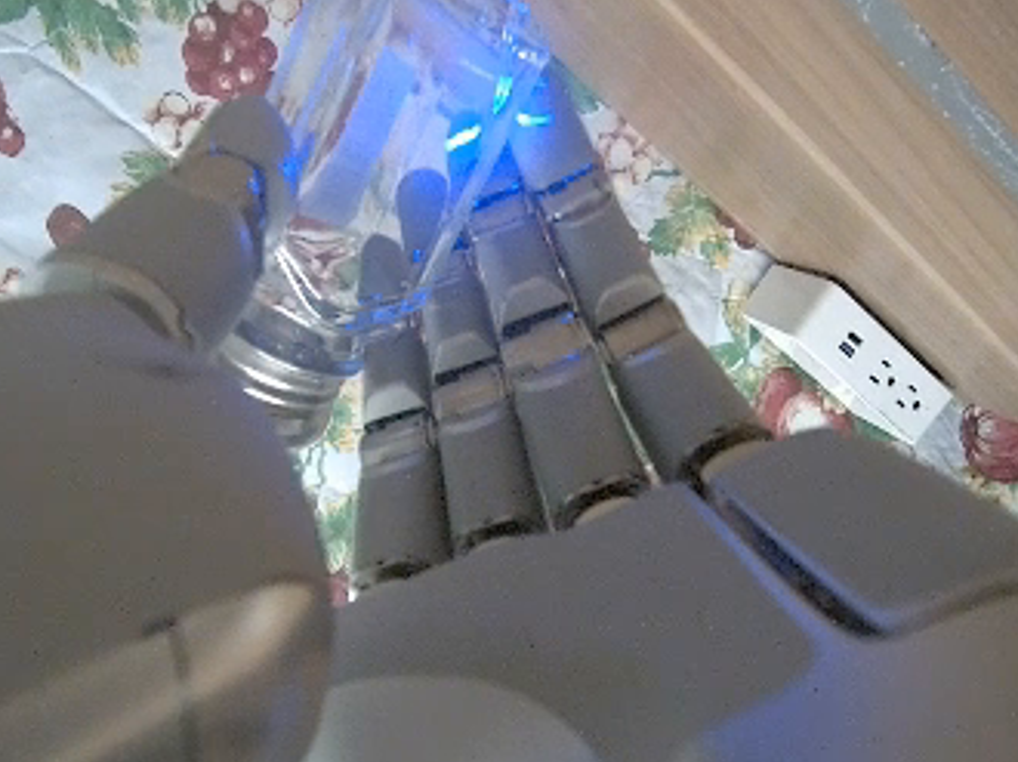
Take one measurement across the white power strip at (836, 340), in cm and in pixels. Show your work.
Physical size ≈ 15.1 cm
Edges: (763, 276), (930, 422)
Apparent size = √((930 - 763)² + (422 - 276)²) = 222 px
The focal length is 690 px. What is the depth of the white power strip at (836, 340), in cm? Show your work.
Distance = focal length × physical size / apparent size = 690 × 15.1 / 222 = 46.9 cm
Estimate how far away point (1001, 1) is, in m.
0.176
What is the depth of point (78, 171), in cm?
41.5
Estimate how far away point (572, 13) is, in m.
0.373
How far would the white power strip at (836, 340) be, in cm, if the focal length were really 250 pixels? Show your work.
Distance = focal length × physical size / apparent size = 250 × 15.1 / 222 = 17.0 cm
